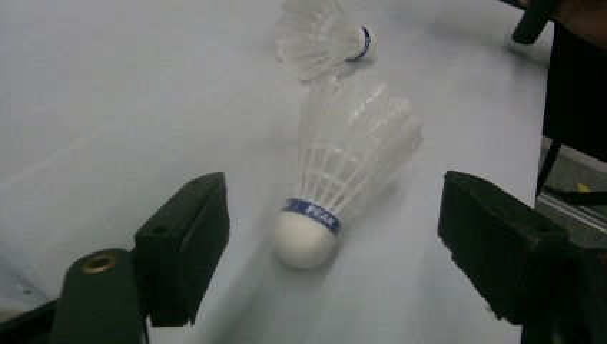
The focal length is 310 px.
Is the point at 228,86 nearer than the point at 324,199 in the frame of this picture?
No

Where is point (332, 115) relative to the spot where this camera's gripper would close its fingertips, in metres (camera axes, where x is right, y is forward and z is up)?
(0.003, 0.026, 0.033)

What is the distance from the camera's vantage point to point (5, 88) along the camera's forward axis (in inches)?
6.98

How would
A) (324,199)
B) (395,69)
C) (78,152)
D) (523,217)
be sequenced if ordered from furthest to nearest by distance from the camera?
(395,69) > (78,152) > (324,199) > (523,217)

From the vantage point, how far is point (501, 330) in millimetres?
135

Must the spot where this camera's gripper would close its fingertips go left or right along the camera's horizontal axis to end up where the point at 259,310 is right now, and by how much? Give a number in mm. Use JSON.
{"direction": "left", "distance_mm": 27}

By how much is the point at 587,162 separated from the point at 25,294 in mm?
1888

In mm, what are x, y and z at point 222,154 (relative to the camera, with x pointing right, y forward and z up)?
(-46, 175, 10)

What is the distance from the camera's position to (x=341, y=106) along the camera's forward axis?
139mm

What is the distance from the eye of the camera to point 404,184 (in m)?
0.18

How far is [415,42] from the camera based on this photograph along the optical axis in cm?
31.4

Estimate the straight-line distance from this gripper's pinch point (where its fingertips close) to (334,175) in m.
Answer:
0.02

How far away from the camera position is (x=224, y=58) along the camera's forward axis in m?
0.24

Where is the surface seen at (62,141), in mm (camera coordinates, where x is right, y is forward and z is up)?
(-126, 161, 16)

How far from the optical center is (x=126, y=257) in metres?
0.06

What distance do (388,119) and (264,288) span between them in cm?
9.0

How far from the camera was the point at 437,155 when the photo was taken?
0.21 meters

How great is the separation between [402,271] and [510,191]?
102 mm

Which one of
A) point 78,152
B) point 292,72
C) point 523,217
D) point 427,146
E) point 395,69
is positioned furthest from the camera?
point 395,69

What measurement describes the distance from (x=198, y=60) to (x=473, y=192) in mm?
209

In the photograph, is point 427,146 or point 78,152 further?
point 427,146

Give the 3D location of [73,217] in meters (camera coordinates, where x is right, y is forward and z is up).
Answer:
(-0.102, 0.136, -0.020)

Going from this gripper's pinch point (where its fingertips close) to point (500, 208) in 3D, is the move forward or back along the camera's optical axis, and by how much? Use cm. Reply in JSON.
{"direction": "back", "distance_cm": 3.9}

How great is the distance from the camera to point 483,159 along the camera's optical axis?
21.1cm

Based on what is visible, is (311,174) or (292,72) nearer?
(311,174)

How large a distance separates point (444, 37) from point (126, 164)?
0.33 meters

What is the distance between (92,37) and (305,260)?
225 mm
